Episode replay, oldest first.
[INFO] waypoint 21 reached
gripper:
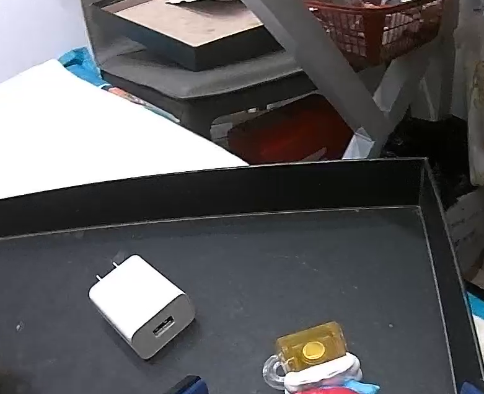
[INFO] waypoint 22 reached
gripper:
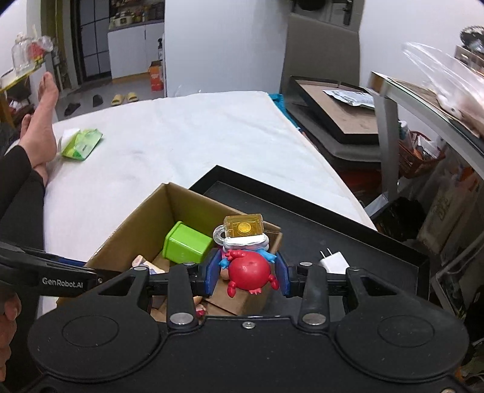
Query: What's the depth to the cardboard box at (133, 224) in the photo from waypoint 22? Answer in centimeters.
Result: around 21.9 centimeters
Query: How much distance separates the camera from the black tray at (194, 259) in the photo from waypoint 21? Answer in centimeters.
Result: around 25.9 centimeters
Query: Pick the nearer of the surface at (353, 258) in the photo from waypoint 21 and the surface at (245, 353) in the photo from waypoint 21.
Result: the surface at (245, 353) in the photo from waypoint 21
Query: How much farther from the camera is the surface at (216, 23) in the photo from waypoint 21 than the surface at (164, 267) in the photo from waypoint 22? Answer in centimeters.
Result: 43.8 centimeters
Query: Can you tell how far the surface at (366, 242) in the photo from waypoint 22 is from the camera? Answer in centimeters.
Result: around 31.7 centimeters
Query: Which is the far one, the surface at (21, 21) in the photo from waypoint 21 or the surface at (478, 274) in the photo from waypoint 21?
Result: the surface at (21, 21) in the photo from waypoint 21
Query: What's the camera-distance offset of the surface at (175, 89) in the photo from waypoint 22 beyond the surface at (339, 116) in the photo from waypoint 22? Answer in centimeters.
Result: around 76.8 centimeters
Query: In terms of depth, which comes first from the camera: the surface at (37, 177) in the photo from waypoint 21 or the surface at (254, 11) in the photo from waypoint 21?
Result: the surface at (37, 177) in the photo from waypoint 21
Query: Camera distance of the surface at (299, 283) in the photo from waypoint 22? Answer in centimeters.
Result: around 9.0 centimeters
